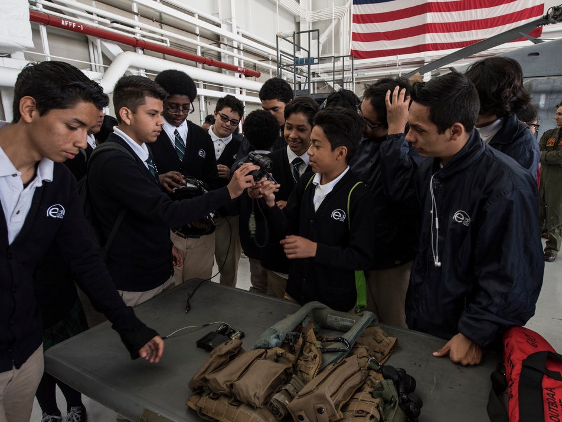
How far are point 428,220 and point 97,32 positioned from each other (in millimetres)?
4902

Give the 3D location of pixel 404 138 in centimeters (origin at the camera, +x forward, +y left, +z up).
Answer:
(144, -55, 32)

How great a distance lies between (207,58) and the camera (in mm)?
6847

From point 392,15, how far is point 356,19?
1.07 metres

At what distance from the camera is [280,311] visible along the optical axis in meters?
1.42

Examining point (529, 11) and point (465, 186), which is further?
point (529, 11)

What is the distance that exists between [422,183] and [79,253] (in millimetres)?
1353

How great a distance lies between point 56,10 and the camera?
168 inches

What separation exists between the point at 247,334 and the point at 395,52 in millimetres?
10699

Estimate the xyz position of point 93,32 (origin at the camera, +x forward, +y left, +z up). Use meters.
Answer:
(4.32, 2.44, 2.32)

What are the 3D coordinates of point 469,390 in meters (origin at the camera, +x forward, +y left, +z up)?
(0.95, -0.55, -0.53)

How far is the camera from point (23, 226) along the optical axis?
40.4 inches

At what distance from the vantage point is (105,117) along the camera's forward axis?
9.65ft

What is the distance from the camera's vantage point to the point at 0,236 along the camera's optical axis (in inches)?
37.9

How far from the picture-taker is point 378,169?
1694 millimetres

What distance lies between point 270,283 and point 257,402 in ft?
4.66

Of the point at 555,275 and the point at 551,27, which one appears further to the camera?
the point at 551,27

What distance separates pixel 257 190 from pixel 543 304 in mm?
2983

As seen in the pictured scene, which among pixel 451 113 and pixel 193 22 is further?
pixel 193 22

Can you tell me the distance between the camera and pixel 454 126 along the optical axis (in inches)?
43.8

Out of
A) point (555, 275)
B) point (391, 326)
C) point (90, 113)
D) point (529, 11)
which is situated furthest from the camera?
point (529, 11)

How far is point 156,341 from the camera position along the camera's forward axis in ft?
3.61

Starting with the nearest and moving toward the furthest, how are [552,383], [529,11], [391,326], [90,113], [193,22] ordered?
[552,383] → [90,113] → [391,326] → [193,22] → [529,11]
